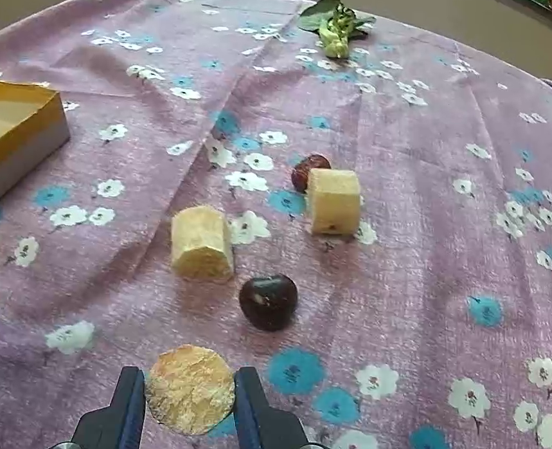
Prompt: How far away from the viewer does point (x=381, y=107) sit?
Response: approx. 14.2 inches

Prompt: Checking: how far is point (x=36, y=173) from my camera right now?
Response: approx. 10.0 inches

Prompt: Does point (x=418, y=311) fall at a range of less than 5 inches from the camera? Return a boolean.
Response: false

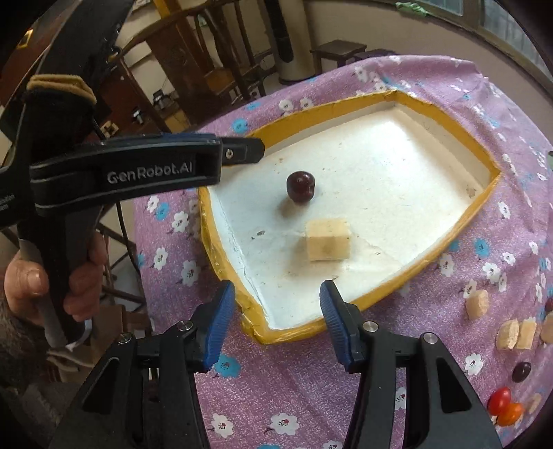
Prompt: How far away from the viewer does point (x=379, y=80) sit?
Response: approx. 10.1 inches

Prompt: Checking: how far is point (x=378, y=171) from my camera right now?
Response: approx. 7.8 inches

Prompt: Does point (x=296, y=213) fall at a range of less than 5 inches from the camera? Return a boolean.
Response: false

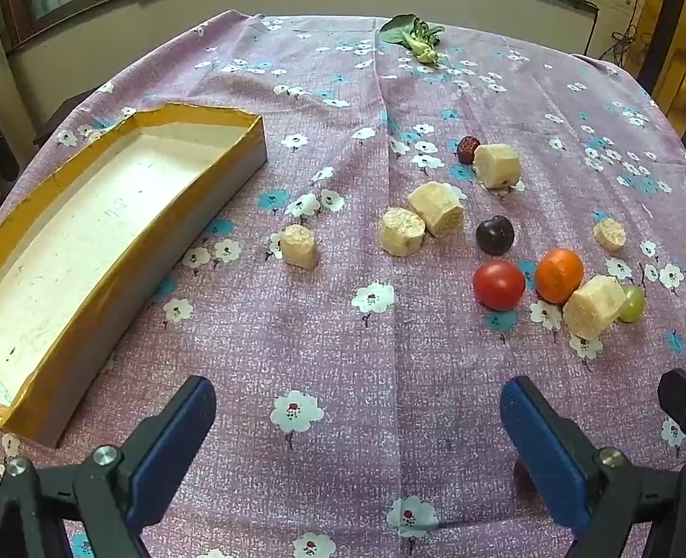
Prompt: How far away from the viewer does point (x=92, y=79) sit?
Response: approx. 47.8 inches

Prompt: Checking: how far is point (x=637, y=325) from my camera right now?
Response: approx. 7.8 inches

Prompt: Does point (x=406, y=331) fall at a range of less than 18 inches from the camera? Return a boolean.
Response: true

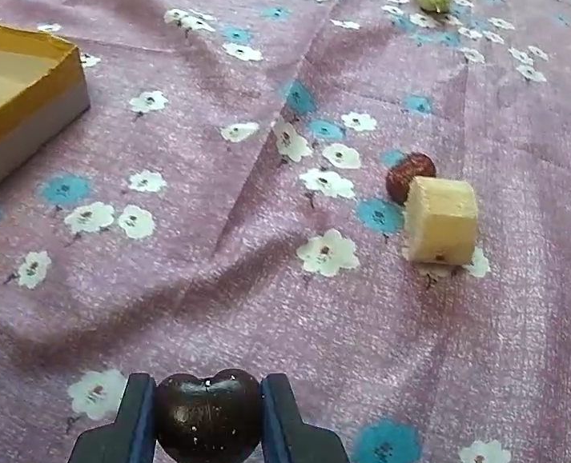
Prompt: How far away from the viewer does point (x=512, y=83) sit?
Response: approx. 13.2 inches

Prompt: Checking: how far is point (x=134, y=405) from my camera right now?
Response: approx. 3.9 inches

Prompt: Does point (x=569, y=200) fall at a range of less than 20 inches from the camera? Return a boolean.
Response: true

